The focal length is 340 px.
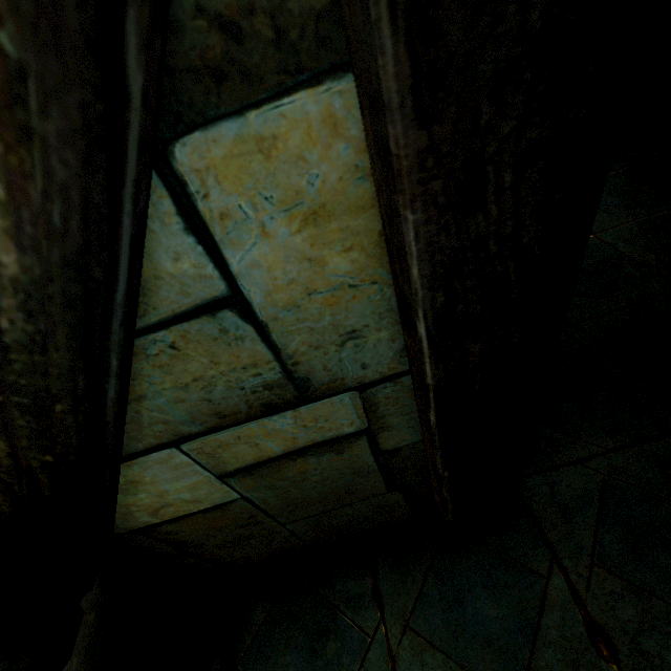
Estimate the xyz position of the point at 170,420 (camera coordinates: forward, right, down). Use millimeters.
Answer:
(894, -440, 228)

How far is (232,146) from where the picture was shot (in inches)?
19.6

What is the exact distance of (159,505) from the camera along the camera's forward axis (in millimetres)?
1198

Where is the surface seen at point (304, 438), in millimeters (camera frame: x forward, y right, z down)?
(1073, -99, 330)

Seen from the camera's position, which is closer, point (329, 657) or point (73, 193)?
point (73, 193)

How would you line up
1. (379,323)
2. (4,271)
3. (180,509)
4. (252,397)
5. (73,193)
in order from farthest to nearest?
(180,509) > (252,397) > (379,323) > (4,271) > (73,193)

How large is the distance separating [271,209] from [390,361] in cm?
50

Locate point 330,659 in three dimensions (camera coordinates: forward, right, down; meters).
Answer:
(1.55, -0.02, 1.50)

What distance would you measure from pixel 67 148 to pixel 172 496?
1.11m

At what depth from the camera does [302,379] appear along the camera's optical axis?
2.88 feet

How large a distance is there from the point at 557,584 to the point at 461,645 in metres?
0.51

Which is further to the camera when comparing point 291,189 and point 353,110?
point 291,189

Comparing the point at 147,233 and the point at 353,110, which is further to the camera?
the point at 147,233

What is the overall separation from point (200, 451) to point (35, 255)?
0.69 meters

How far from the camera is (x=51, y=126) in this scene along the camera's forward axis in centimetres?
42

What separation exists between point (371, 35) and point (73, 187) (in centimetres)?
44

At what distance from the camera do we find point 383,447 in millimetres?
1206

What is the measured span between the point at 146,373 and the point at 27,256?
0.33m

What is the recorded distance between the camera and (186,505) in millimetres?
1234

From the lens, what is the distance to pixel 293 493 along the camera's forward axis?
1326mm

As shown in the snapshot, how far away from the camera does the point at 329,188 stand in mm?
563

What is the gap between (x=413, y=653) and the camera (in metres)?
1.49

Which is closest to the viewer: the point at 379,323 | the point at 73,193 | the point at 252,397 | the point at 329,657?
the point at 73,193
